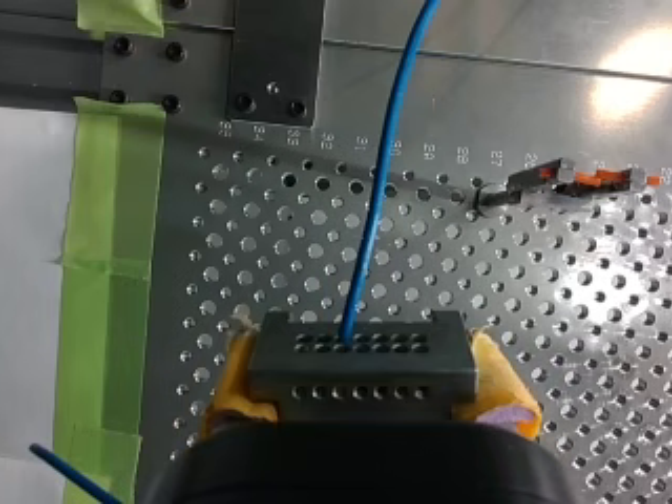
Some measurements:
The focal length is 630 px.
How far off is the spot at <467, 223> from whoever took this picture in meters?
=> 0.372
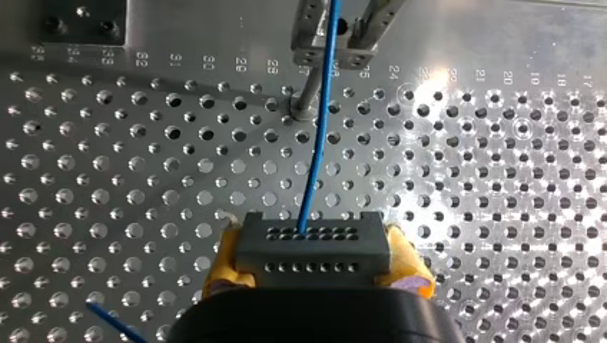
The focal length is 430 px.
How far off is the grey connector near <312, 237> from whoever took this picture in meters?
=> 0.122
